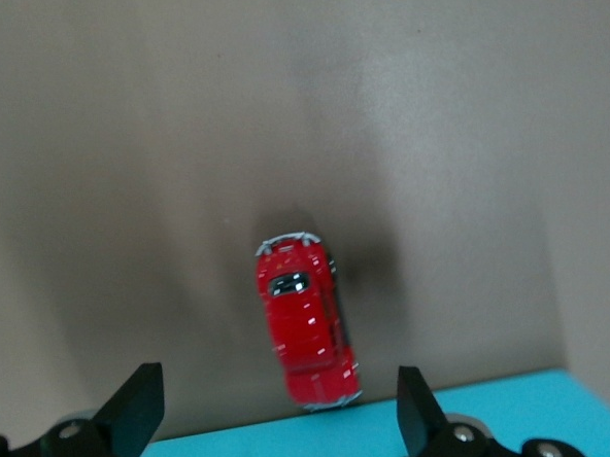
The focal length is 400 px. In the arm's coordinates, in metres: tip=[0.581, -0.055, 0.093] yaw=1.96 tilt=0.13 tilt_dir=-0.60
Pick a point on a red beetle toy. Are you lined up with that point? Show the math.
Red beetle toy: pixel (306, 322)
Spot straight below the gripper: (301, 318)
Gap right in the image ≈ 0.003 m
Gap up in the image ≈ -0.002 m
Image right, in the arm's axes = (cos(yaw), sin(yaw)) = (cos(1.96), sin(1.96)) = (-0.379, 0.925)
Image up, in the arm's axes = (-sin(yaw), cos(yaw)) = (-0.925, -0.379)
Move = gap right · image right + gap up · image up = 0.003 · (-0.379, 0.925) + (-0.002) · (-0.925, -0.379) = (0.001, 0.004) m
Goal = tip + move = (0.581, -0.055) + (0.001, 0.004) = (0.582, -0.051) m
Length of the move = √(0.001² + 0.004²) = 0.004 m
Lined up (within 0.02 m)? 0.004 < 0.02, so yes
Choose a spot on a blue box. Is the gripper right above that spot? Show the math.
Blue box: pixel (391, 442)
Spot straight below the gripper: (301, 318)
Gap right in the image ≈ 0.051 m
Gap up in the image ≈ -0.072 m
Image right, in the arm's axes = (cos(yaw), sin(yaw)) = (cos(1.96), sin(1.96)) = (-0.379, 0.925)
Image up, in the arm's axes = (-sin(yaw), cos(yaw)) = (-0.925, -0.379)
Move = gap right · image right + gap up · image up = 0.051 · (-0.379, 0.925) + (-0.072) · (-0.925, -0.379) = (0.047, 0.074) m
Goal = tip + move = (0.581, -0.055) + (0.047, 0.074) = (0.628, 0.019) m
Length of the move = √(0.047² + 0.074²) = 0.088 m
Lined up (within 0.02 m)? 0.088 ≥ 0.02, so no
